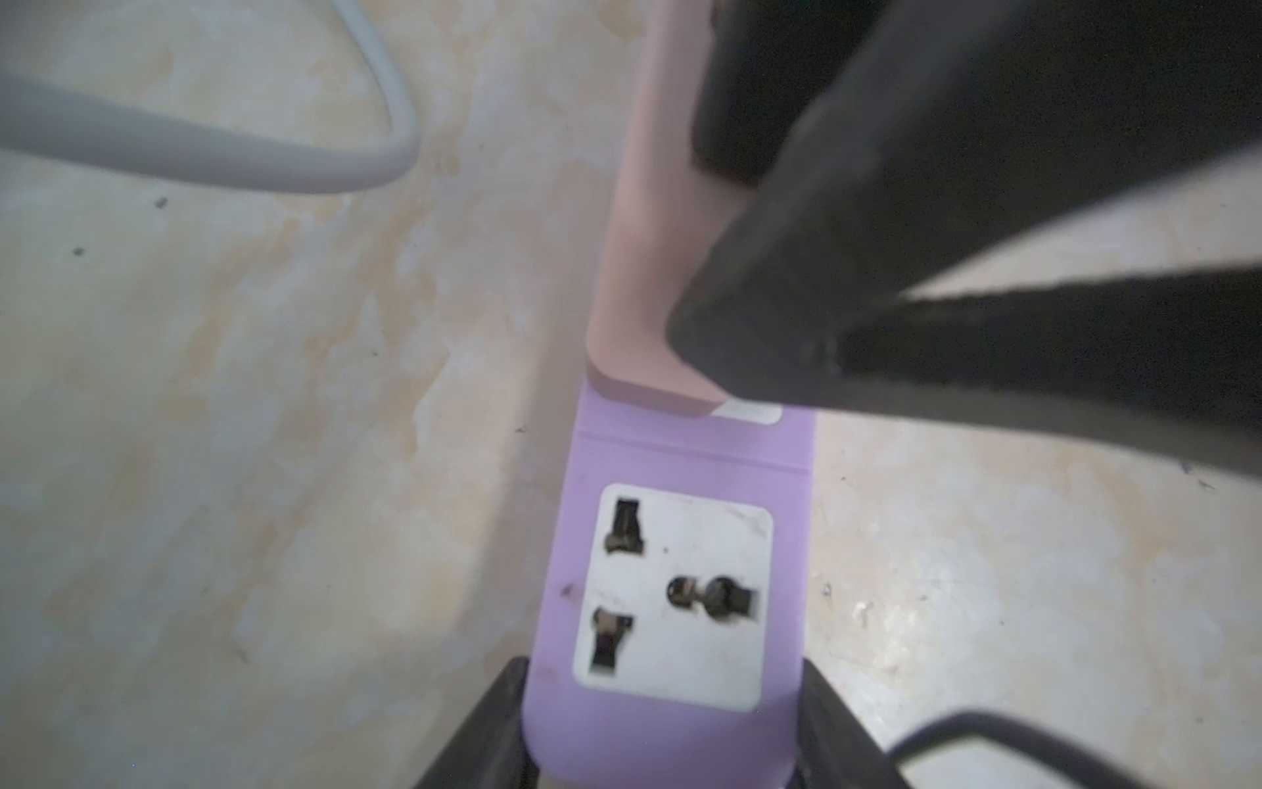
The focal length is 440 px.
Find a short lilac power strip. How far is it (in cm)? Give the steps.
Location: (607, 738)
Opposite edges: (546, 579), (804, 612)
Apparent size = √((804 - 546)² + (612 - 579)²) = 260 px
True size ≈ 4.3 cm
Distance from the camera = focal length · true size / apparent size = 440 · 4.3 / 260 = 7.3 cm
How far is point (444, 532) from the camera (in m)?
0.102
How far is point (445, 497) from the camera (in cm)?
10.4
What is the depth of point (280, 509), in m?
0.101
